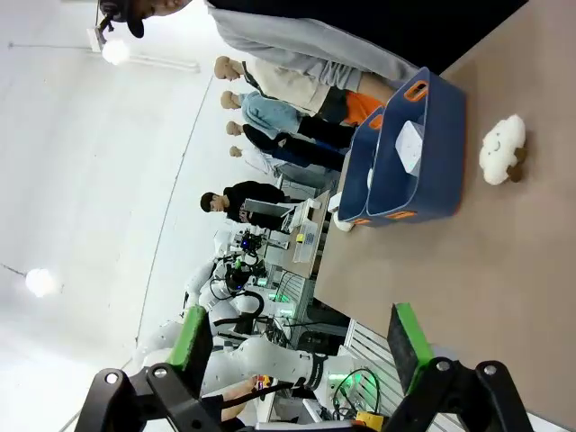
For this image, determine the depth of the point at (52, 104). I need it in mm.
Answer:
Roughly 3727 millimeters
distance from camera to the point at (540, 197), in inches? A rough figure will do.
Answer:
Roughly 13 inches
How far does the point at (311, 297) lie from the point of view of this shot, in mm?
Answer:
Roughly 2182 millimeters
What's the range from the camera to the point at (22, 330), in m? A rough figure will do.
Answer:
Roughly 3.40 meters
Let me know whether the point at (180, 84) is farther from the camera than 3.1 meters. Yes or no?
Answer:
Yes
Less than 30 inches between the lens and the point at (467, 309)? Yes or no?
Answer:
Yes
